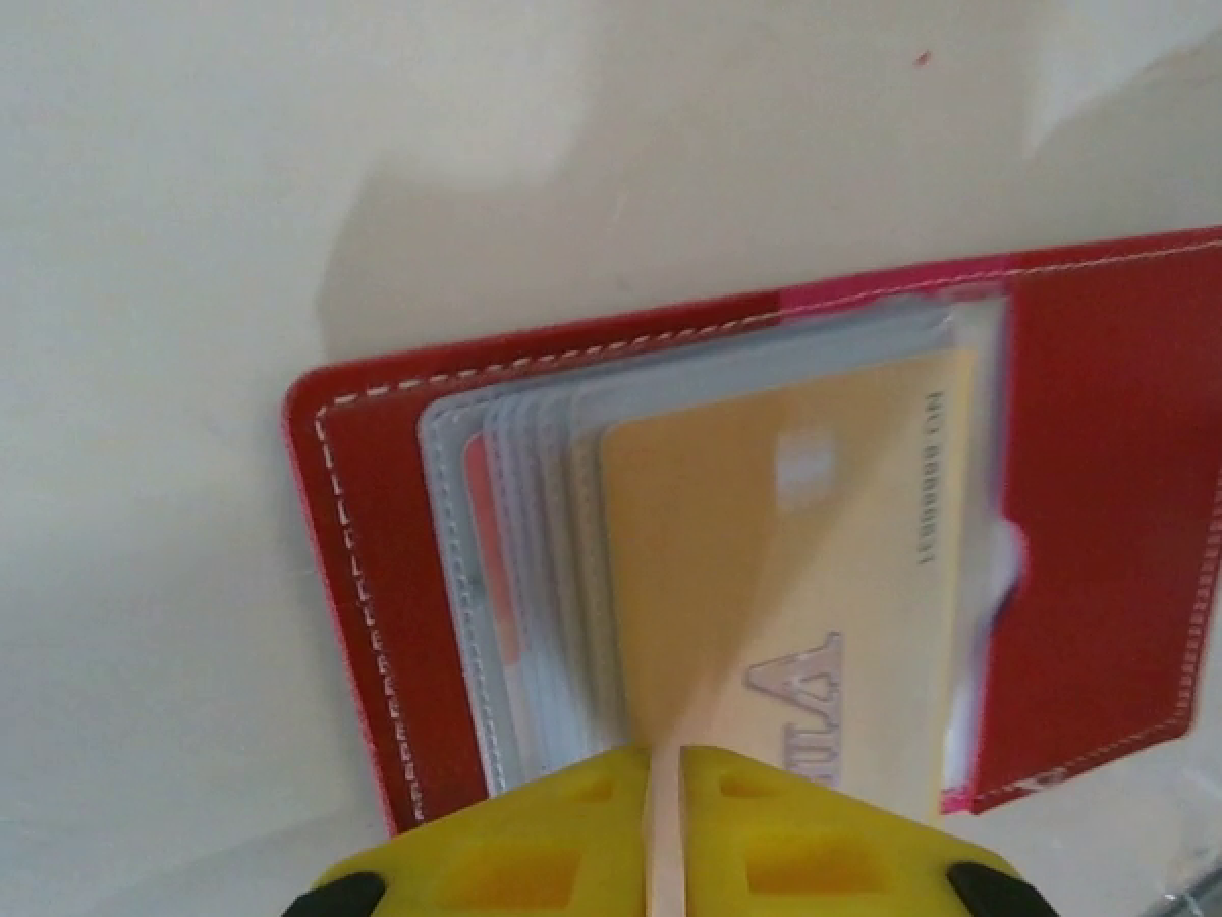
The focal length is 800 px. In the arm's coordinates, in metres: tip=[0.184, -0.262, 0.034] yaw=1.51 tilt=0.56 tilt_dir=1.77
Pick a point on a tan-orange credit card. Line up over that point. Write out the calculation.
Tan-orange credit card: pixel (774, 591)
Spot straight below the gripper: (597, 713)
Offset right in the picture ≈ 0.018 m
Offset up in the picture ≈ 0.019 m
Picture right, in the arm's axes = (cos(yaw), sin(yaw)) = (cos(1.51), sin(1.51)) = (0.061, 0.998)
Picture up, in the arm's axes = (-sin(yaw), cos(yaw)) = (-0.998, 0.061)
Move = offset right × picture right + offset up × picture up = 0.018 × (0.061, 0.998) + 0.019 × (-0.998, 0.061) = (-0.018, 0.019) m
New position = tip + move = (0.184, -0.262) + (-0.018, 0.019) = (0.166, -0.243) m
Length of the move = √((-0.018)² + 0.019²) = 0.026 m
Lined up to begin with (within 0.02 m)? 0.026 ≥ 0.02, so no
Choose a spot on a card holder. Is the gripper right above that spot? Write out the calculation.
Card holder: pixel (1121, 508)
Spot straight below the gripper: (597, 713)
Offset right in the picture ≈ 0.102 m
Offset up in the picture ≈ 0.012 m
Picture right, in the arm's axes = (cos(yaw), sin(yaw)) = (cos(1.51), sin(1.51)) = (0.061, 0.998)
Picture up, in the arm's axes = (-sin(yaw), cos(yaw)) = (-0.998, 0.061)
Move = offset right × picture right + offset up × picture up = 0.102 × (0.061, 0.998) + 0.012 × (-0.998, 0.061) = (-0.006, 0.103) m
New position = tip + move = (0.184, -0.262) + (-0.006, 0.103) = (0.178, -0.159) m
Length of the move = √((-0.006)² + 0.103²) = 0.103 m
Lined up (within 0.02 m)? 0.103 ≥ 0.02, so no
